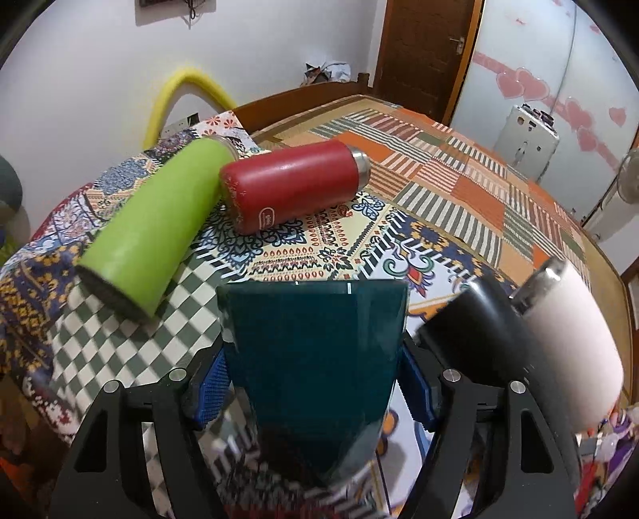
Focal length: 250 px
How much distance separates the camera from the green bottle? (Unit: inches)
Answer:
5.3
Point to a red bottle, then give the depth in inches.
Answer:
column 296, row 186, 7.0 inches
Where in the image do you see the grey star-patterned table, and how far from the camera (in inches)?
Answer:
grey star-patterned table not visible
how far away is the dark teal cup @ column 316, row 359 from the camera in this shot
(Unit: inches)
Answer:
3.2
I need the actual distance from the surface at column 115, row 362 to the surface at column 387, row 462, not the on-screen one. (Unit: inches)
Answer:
7.6
